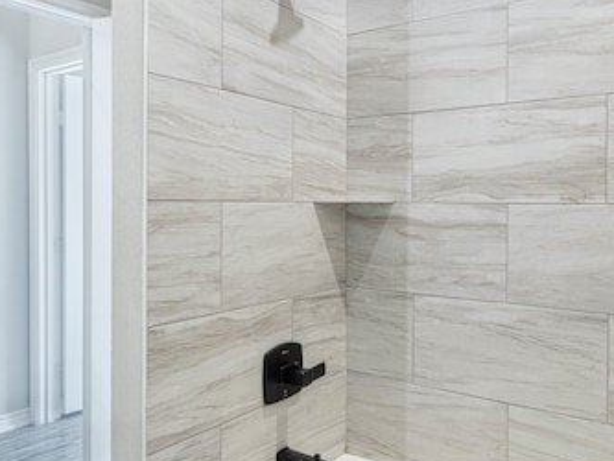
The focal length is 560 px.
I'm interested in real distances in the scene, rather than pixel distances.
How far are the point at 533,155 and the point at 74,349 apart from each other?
3082mm

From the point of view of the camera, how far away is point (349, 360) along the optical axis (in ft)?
5.66

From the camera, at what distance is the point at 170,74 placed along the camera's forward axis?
47.6 inches

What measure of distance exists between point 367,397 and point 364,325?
0.21m

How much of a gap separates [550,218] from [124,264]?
983mm

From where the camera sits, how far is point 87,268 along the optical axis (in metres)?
2.50

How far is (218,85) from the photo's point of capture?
131 cm

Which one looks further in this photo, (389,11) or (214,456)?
(389,11)

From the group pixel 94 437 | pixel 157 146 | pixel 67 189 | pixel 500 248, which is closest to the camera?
pixel 157 146

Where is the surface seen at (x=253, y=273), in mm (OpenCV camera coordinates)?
(-125, 104, 1407)

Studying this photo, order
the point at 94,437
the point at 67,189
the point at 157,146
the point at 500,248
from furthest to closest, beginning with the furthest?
the point at 67,189
the point at 94,437
the point at 500,248
the point at 157,146

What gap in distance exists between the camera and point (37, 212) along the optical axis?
3440 millimetres

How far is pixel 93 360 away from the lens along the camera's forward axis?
2500 millimetres

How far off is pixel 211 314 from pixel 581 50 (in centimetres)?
107

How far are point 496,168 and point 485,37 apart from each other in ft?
1.14

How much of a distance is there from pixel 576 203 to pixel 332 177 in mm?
681

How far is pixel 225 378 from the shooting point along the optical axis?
1.35 m

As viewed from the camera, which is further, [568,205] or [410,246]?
[410,246]

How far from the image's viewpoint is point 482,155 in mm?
1436

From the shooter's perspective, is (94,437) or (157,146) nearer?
(157,146)

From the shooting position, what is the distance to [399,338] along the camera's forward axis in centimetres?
162

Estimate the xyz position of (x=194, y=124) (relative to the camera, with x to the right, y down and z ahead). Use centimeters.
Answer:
(-24, -23, 126)

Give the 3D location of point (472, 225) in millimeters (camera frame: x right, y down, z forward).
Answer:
(444, -13, 1463)
